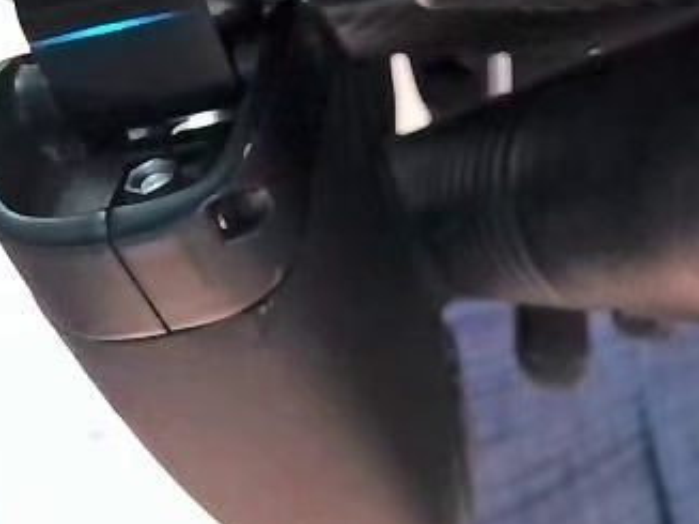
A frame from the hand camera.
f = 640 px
Could you check if pixel (345, 289) is closer to the camera than 40 mm?
No
Along the viewing direction, how far away is pixel (308, 478)?
About 78 mm
Length of the straight line joining pixel (261, 396) and pixel (582, 212)?
About 37 mm
What distance is there between pixel (358, 326) and pixel (576, 324)?
About 85 mm
At what distance from the camera does pixel (576, 324) appear?
About 137 mm
Find the real distance, not the image one, between pixel (345, 289) and pixel (308, 478).
About 27 mm
